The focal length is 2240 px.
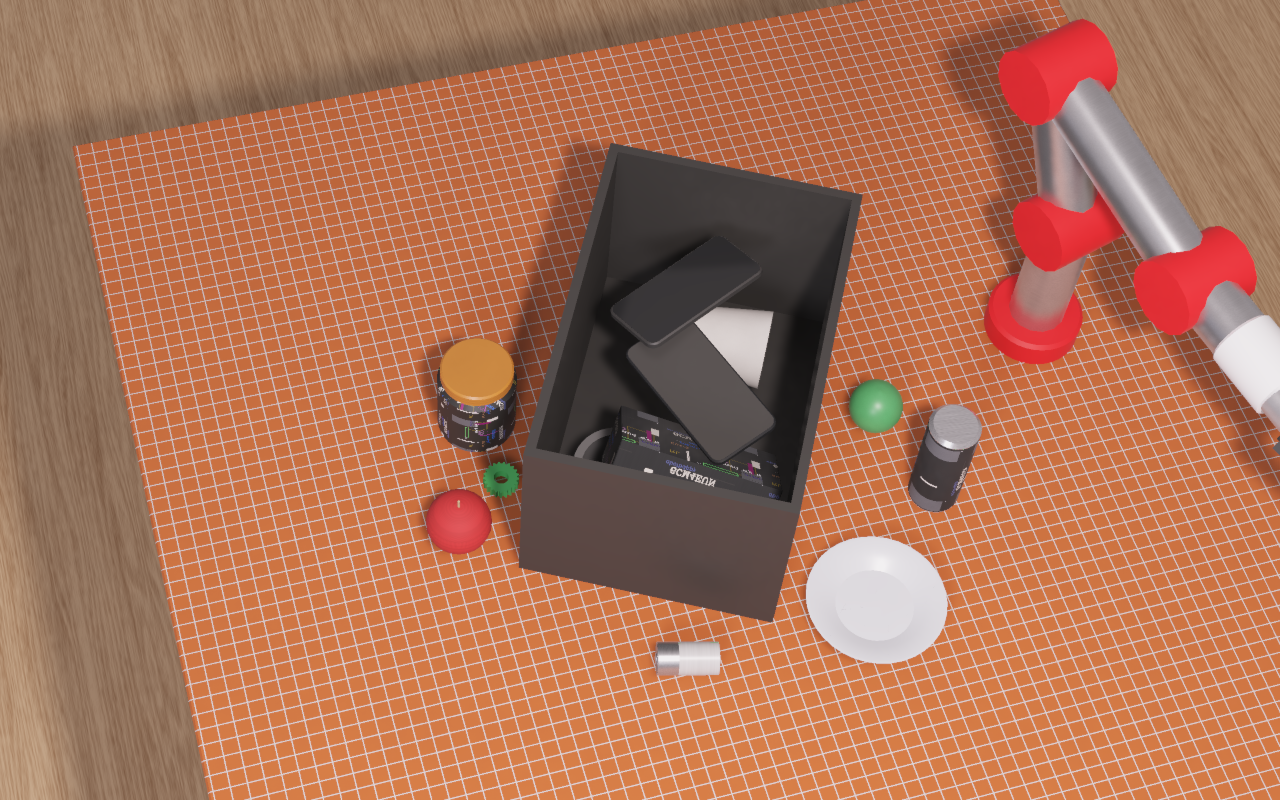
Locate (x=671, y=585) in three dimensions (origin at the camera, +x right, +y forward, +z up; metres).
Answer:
(0.031, 2.218, -0.183)

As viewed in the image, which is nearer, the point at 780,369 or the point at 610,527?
the point at 610,527

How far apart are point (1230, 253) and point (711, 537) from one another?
1.838 ft

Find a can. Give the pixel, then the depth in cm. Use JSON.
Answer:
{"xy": [944, 457], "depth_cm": 222.5}

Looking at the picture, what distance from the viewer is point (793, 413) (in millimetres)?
2370

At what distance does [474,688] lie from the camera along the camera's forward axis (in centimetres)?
218.0

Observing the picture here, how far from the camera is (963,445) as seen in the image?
2208 millimetres

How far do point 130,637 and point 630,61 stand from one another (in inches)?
45.14

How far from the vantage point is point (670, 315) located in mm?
2236

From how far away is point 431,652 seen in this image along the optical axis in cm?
219.7

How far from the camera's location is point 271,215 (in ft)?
8.097

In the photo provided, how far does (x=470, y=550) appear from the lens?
7.321ft

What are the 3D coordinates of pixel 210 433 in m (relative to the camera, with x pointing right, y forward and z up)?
(-0.443, 2.314, -0.035)

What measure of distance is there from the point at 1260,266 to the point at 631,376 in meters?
1.624

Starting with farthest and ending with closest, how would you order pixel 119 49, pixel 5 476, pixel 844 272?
pixel 119 49 → pixel 5 476 → pixel 844 272

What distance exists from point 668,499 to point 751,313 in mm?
331

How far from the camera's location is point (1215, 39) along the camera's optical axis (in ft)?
12.780

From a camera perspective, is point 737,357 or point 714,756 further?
point 737,357

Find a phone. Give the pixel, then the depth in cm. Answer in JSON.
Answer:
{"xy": [703, 394], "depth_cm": 220.2}
